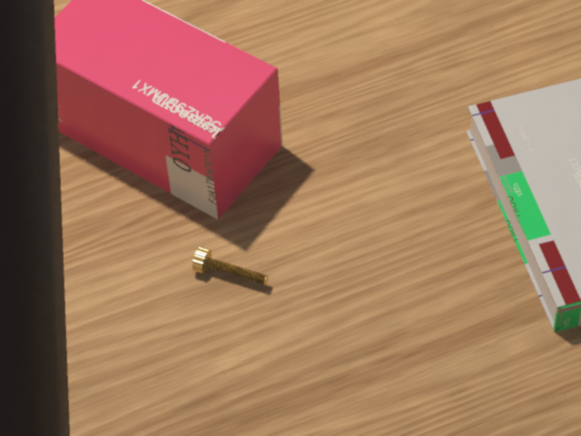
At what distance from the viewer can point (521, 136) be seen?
105.3 centimetres

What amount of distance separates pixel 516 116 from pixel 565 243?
93mm

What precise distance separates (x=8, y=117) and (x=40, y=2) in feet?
0.133

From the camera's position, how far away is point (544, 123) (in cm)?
105.8

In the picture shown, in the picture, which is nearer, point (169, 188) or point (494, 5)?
point (169, 188)

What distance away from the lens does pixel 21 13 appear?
1.867ft

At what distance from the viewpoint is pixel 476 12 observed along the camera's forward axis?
1142mm

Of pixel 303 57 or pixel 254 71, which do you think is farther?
pixel 303 57

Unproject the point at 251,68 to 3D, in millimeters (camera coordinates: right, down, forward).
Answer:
(-22, -84, 1028)

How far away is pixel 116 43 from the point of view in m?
1.043

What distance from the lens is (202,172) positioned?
1025mm

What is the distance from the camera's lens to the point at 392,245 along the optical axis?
1.041 meters

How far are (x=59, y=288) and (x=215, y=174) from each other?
0.352 metres

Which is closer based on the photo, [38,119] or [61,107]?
[38,119]

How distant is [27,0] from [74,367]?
459 millimetres

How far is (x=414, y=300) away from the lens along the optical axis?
101.9 centimetres

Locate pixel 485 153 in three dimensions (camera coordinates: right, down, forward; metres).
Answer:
(0.114, -0.037, 1.064)
